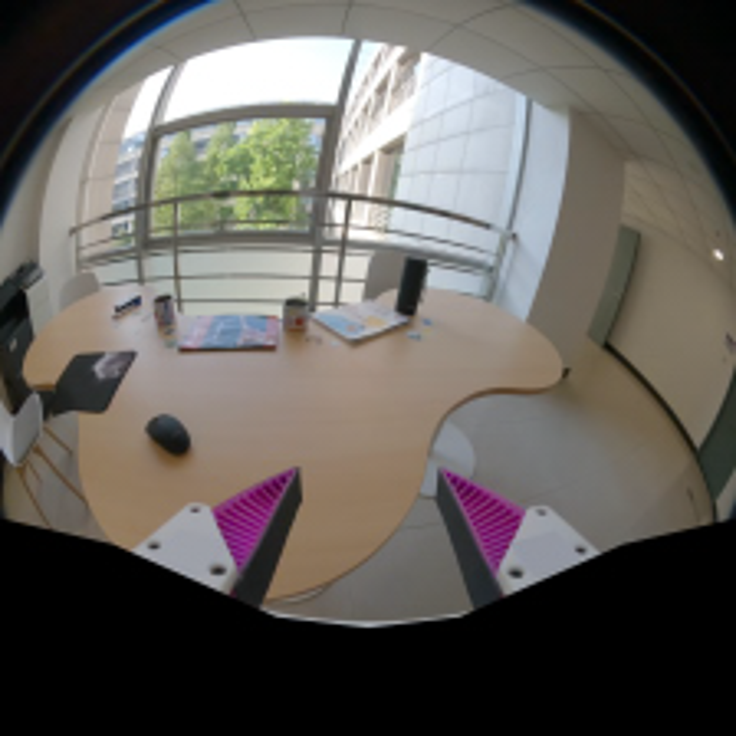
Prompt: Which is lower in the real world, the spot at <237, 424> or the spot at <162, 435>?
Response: spot at <237, 424>

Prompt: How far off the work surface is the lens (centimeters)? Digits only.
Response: 39.0

